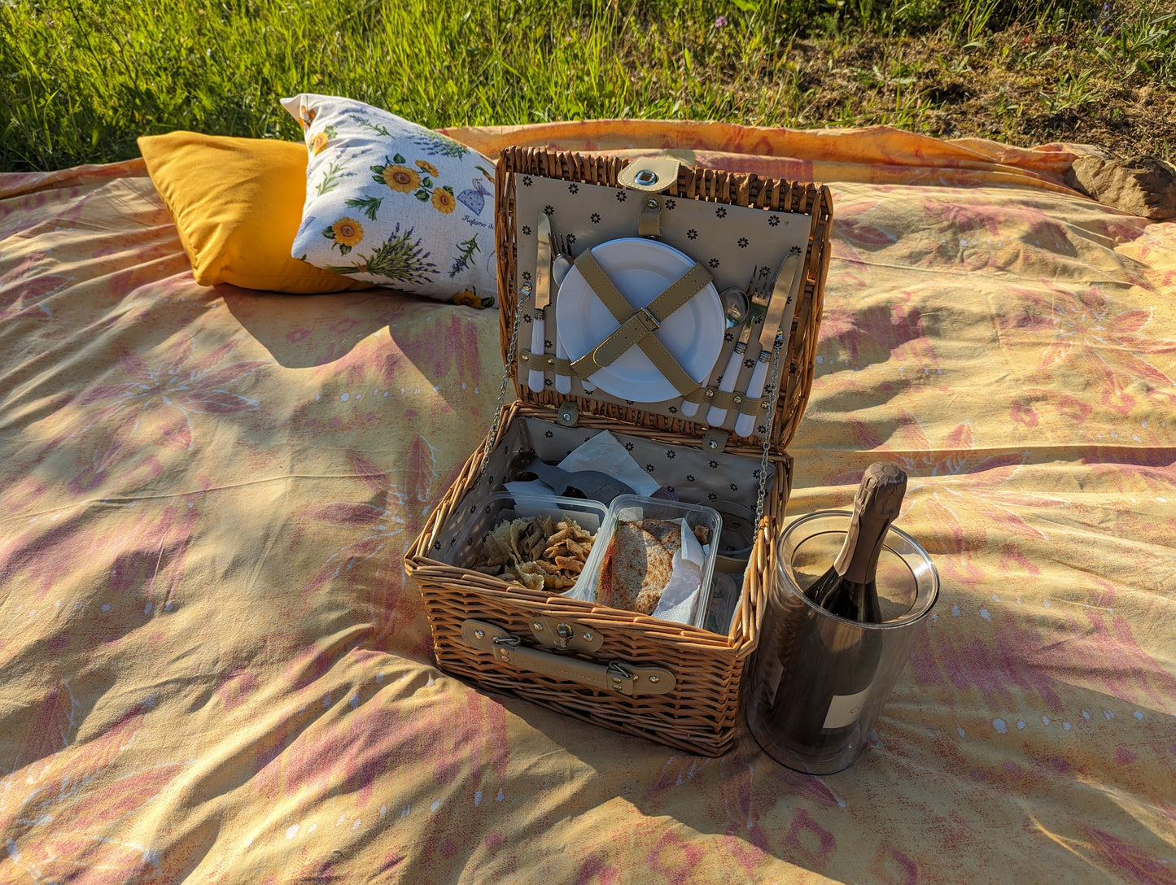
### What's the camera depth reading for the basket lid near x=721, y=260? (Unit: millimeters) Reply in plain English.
The camera is separated from the basket lid near x=721, y=260 by 811 mm.

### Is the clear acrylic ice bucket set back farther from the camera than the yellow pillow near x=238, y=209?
No.

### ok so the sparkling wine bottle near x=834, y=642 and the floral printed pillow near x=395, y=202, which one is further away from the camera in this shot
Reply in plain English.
Between the sparkling wine bottle near x=834, y=642 and the floral printed pillow near x=395, y=202, the object deeper in the scene is the floral printed pillow.

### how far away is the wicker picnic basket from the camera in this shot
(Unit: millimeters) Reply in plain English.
The depth of the wicker picnic basket is 726 mm.

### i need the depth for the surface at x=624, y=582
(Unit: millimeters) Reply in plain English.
In camera coordinates, the surface at x=624, y=582 has a depth of 821 mm.

